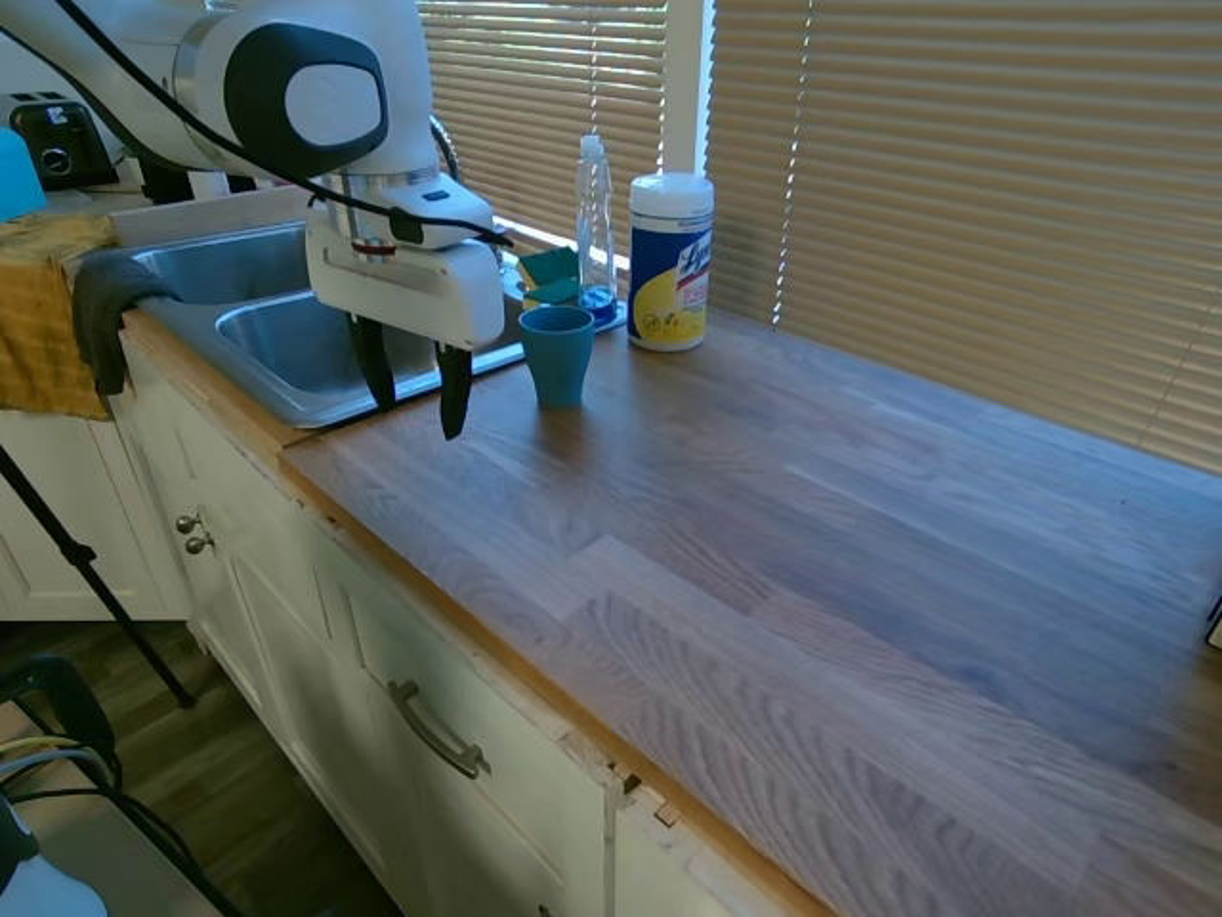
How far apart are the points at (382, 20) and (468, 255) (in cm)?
15.4
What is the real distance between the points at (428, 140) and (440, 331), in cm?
13.7
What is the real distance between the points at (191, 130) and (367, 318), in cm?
21.1
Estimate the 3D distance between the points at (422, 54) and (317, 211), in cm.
17.5
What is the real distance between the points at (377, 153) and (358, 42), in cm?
7.2
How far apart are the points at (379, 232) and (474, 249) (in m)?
0.069
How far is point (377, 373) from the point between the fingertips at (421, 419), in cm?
5.6
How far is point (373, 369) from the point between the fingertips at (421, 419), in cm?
6.0
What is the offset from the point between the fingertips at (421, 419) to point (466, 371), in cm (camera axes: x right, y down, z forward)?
5.2, -3.7, -5.4
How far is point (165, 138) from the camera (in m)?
0.470
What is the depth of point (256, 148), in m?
0.437
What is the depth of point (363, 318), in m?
0.641
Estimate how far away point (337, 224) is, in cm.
55.8
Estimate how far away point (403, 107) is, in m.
0.513
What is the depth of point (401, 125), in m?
0.519
